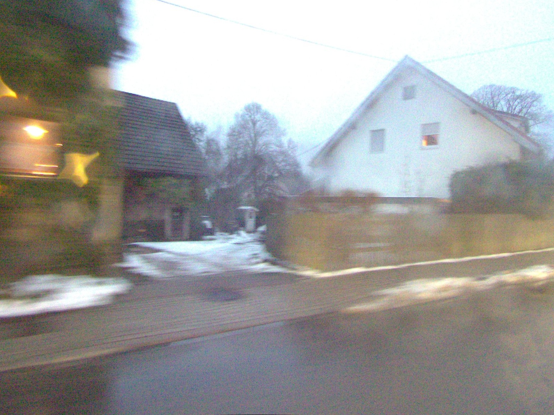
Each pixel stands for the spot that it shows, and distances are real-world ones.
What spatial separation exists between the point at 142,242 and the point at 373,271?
12603 mm

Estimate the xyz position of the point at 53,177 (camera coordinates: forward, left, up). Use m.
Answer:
(5.91, 4.01, 0.51)

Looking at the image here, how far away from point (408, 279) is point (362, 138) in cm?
1493

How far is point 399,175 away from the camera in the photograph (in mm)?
19185

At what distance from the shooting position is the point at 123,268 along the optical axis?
8695 millimetres

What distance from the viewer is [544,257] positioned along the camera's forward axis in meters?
10.1

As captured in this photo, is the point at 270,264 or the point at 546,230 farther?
the point at 546,230

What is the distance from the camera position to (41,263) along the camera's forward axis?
5.64 metres

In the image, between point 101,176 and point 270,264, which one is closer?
point 101,176

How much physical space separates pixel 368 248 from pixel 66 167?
253 inches

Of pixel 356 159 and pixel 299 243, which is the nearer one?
pixel 299 243

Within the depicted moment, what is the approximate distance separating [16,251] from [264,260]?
19.3 ft

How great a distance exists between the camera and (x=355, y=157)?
2084 cm

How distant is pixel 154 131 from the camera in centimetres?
2013

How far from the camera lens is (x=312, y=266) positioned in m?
7.17

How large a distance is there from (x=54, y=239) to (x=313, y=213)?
4.95m

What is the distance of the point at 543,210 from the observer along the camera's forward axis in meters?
12.4

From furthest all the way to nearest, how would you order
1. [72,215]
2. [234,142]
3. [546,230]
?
[234,142] → [546,230] → [72,215]

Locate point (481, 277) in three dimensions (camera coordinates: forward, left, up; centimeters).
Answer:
(751, -434, -144)

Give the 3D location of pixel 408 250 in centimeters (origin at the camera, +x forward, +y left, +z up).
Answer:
(874, -328, -103)

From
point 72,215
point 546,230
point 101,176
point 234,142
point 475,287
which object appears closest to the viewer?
point 72,215

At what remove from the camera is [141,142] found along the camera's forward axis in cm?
1884

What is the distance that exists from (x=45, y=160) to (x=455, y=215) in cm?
998
